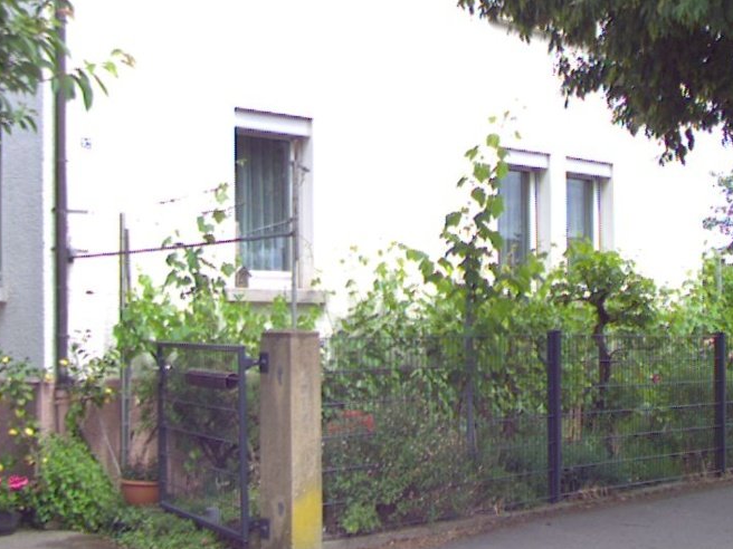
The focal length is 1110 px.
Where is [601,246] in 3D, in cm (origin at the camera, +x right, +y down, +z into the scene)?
(250, -29, 1194)

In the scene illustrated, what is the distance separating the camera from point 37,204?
31.7 ft

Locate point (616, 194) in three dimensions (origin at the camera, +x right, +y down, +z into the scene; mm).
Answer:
(3263, -995, 14665)

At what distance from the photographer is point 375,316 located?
11.5 metres

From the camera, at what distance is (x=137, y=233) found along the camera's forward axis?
10082 mm

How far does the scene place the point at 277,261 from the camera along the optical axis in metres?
11.7

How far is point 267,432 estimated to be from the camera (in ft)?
22.4

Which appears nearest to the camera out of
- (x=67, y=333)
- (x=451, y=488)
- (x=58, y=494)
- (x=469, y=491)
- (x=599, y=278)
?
(x=451, y=488)

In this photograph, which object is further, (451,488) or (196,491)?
(196,491)

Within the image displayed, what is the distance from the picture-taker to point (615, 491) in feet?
29.7

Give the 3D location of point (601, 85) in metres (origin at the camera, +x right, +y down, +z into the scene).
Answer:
(1.56, -1.20, 7.45)

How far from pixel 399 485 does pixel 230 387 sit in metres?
1.61

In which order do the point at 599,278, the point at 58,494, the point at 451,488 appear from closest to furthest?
1. the point at 451,488
2. the point at 58,494
3. the point at 599,278

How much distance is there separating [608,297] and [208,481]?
17.2 feet

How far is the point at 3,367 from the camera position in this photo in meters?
9.28

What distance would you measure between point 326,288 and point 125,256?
2.44m

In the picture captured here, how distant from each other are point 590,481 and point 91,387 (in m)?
4.28

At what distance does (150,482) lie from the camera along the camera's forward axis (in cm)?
990

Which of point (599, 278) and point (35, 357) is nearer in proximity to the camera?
point (35, 357)

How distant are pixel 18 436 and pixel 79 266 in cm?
165

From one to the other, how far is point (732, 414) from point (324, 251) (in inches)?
177

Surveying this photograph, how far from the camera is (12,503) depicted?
854 centimetres

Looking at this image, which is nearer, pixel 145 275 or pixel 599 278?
pixel 145 275
